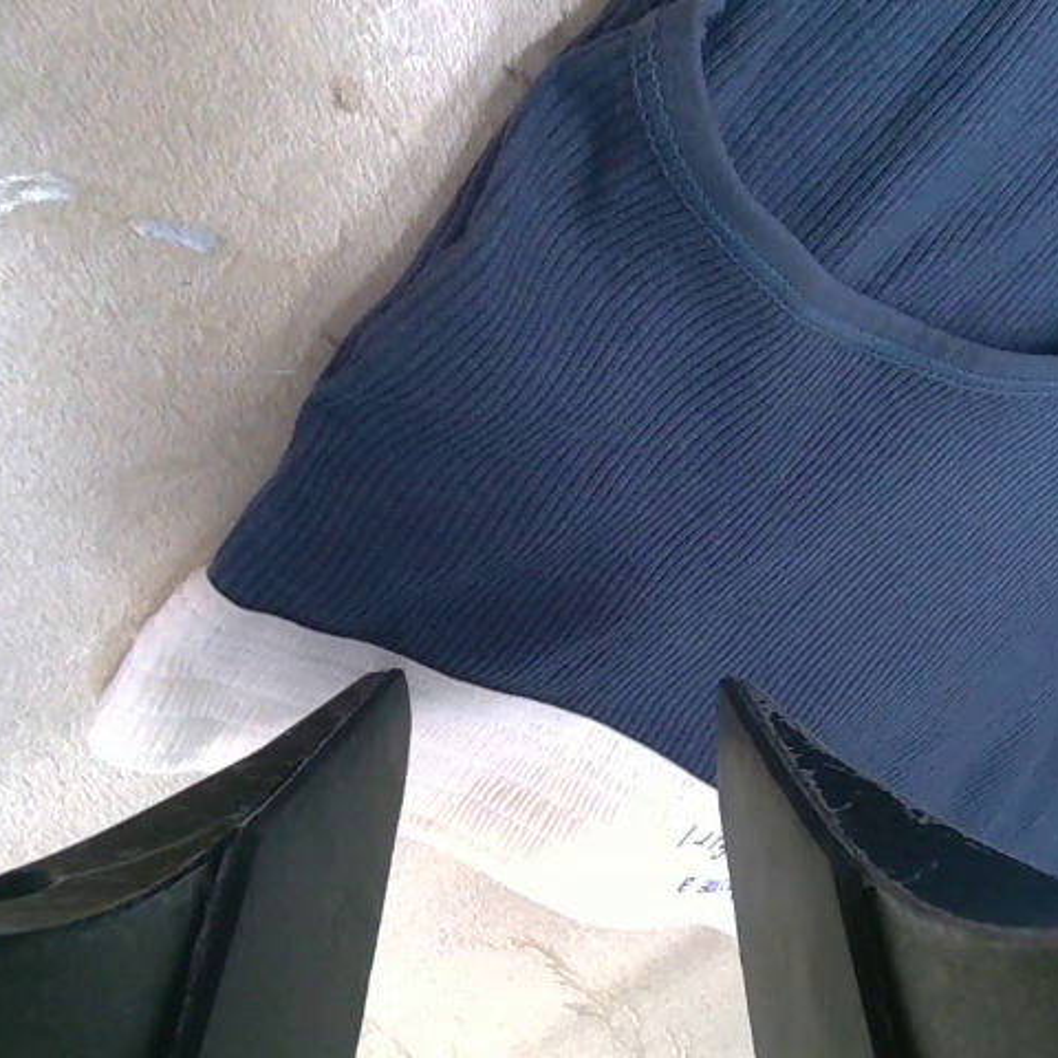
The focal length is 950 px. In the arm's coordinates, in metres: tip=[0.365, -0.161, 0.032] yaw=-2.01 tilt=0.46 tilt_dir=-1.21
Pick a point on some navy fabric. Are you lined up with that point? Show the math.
Navy fabric: pixel (895, 386)
Where the gripper would land: (530, 626)
Error right in the image ≈ 0.065 m
Error up in the image ≈ 0.036 m
Image right, in the arm's axes = (cos(yaw), sin(yaw)) = (cos(-2.01), sin(-2.01)) = (-0.425, -0.905)
Image up, in the arm's axes = (-sin(yaw), cos(yaw)) = (0.905, -0.425)
Move = error right × image right + error up × image up = 0.065 × (-0.425, -0.905) + 0.036 × (0.905, -0.425) = (0.005, -0.074) m
New position = tip + move = (0.365, -0.161) + (0.005, -0.074) = (0.370, -0.235) m
Distance to move = √(0.005² + (-0.074)²) = 0.074 m
Lined up (within 0.02 m)? 0.074 ≥ 0.02, so no
